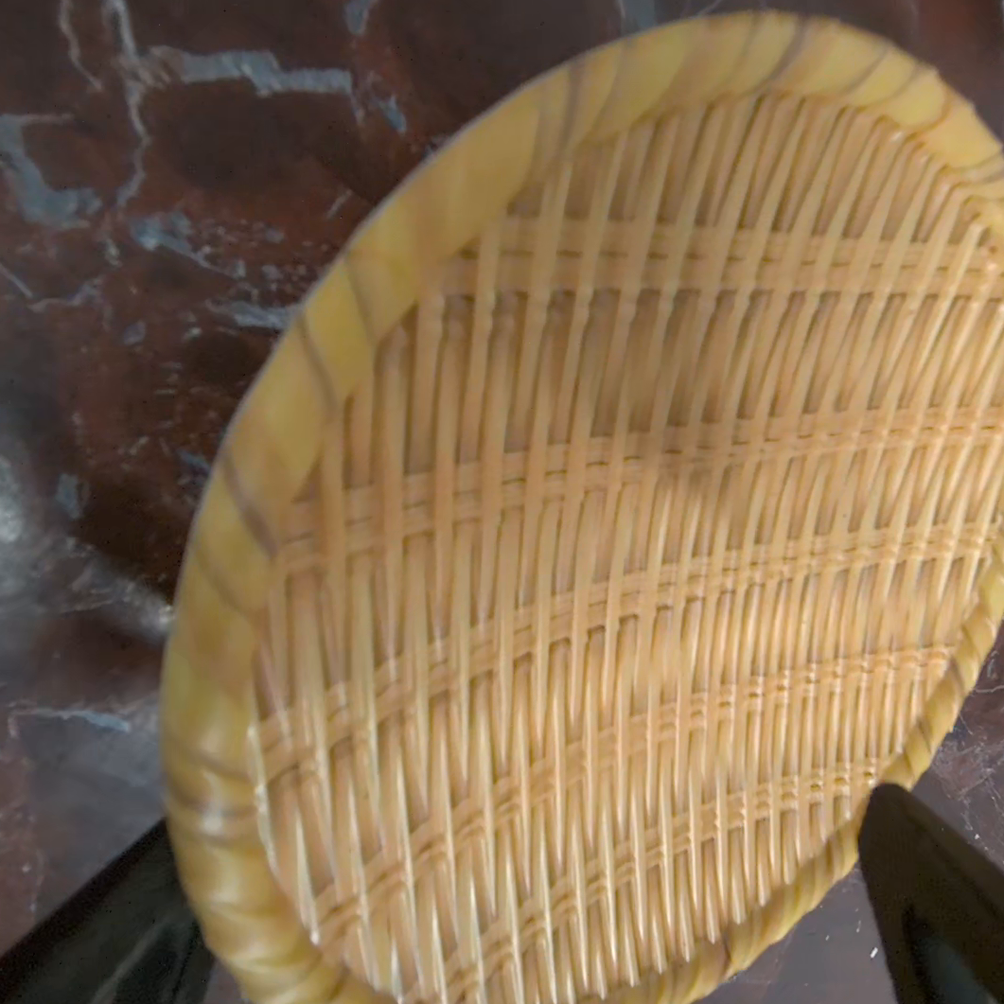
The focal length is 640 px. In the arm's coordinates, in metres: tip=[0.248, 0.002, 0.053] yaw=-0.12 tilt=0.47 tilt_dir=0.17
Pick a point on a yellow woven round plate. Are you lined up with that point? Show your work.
Yellow woven round plate: at (618, 510)
Where the gripper would land: (508, 744)
Gap right in the picture ≈ 0.023 m
Gap up in the picture ≈ 0.034 m
Picture right, in the arm's axes = (cos(yaw), sin(yaw)) = (cos(-0.12), sin(-0.12)) = (0.993, -0.120)
Picture up, in the arm's axes = (-sin(yaw), cos(yaw)) = (0.120, 0.993)
Move = gap right × picture right + gap up × picture up = 0.023 × (0.993, -0.120) + 0.034 × (0.120, 0.993) = (0.027, 0.031) m
Goal = tip + move = (0.248, 0.002) + (0.027, 0.031) = (0.275, 0.033) m
Length of the move = √(0.027² + 0.031²) = 0.041 m
Lined up (within 0.02 m)? 0.041 ≥ 0.02, so no
